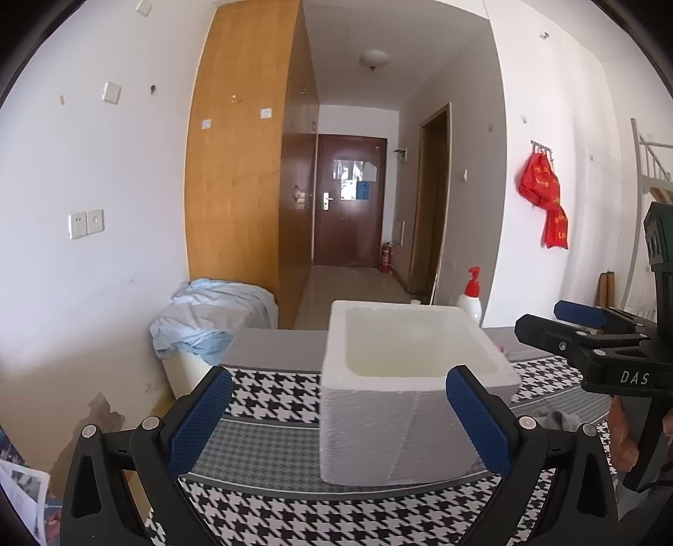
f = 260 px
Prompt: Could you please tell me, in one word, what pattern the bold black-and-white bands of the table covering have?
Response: Houndstooth

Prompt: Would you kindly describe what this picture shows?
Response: The picture shows a room with an open white foam box on a patterned table covering, black gripper parts with blue pads in the foreground, and a wooden wardrobe and a hallway leading to a door behind.

Prompt: please estimate depth for the white foam box at (391, 429)
Report lengths in centimeters. Digits only.
Response: 18.8

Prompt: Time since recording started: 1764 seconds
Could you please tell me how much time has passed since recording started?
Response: 1764 seconds have passed since recording started.

Prompt: i need the depth for the tall wooden wardrobe at (244, 168)
Report lengths in centimeters. Digits only.
Response: 123.5

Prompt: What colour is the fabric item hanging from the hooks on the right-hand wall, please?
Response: The fabric item hanging from the hooks is red.

